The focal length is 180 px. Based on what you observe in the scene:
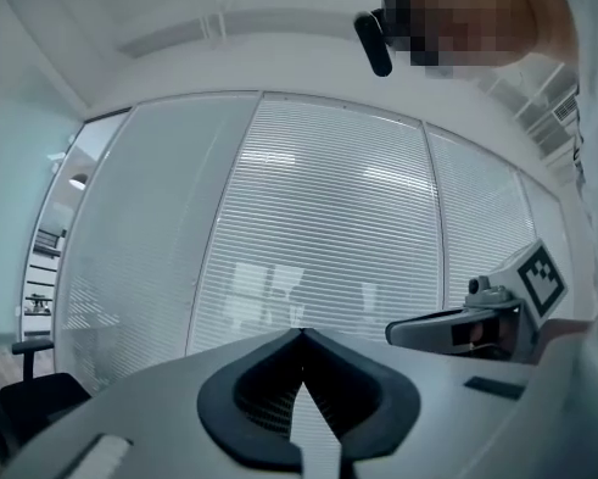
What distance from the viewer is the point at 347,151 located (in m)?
0.925

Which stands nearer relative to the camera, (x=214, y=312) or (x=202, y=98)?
(x=214, y=312)

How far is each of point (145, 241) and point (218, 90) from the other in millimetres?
1119

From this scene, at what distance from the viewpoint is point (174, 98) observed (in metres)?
1.034

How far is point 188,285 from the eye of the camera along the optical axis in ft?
2.322

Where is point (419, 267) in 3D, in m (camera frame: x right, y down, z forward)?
(0.566, 0.131, 0.770)

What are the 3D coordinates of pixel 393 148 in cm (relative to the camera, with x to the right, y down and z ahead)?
(55.9, -53.8, 95.0)

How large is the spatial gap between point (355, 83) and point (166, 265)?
4.870ft

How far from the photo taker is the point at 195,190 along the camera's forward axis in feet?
2.727

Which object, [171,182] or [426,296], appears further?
[171,182]

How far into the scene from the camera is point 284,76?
3.137 feet

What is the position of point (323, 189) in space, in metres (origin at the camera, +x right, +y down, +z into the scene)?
(0.117, -0.239, 0.856)

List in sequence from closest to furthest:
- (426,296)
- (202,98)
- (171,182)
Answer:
(426,296) < (171,182) < (202,98)

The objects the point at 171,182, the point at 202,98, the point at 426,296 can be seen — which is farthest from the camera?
the point at 202,98

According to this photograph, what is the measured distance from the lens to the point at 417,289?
743 millimetres

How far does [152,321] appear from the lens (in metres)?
0.655

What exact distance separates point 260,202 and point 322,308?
53.9cm

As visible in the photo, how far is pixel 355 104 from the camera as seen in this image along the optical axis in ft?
3.369

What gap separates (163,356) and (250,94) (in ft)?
5.166

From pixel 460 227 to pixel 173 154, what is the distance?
1686 mm

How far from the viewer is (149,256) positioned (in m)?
0.733

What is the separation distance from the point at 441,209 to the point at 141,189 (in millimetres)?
1662

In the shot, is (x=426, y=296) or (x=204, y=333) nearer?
(x=204, y=333)
